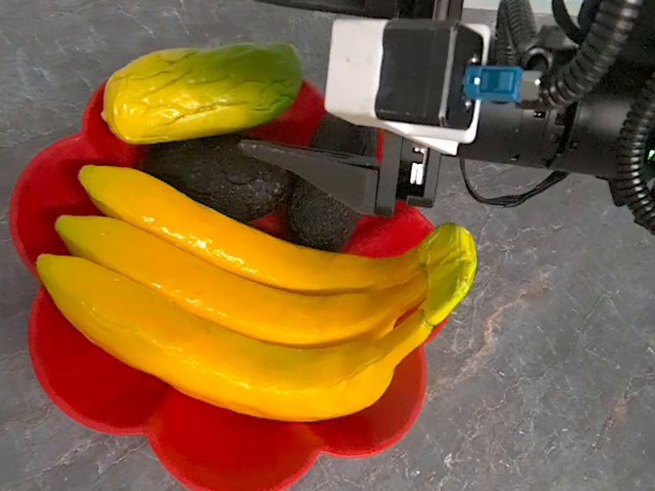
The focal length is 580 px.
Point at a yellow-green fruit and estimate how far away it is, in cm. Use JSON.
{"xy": [185, 94], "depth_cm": 32.6}
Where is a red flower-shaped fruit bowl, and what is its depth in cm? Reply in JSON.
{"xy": [237, 457], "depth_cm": 29.2}
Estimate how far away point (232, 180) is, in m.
0.346
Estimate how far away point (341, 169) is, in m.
0.276
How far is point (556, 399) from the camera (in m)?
0.414
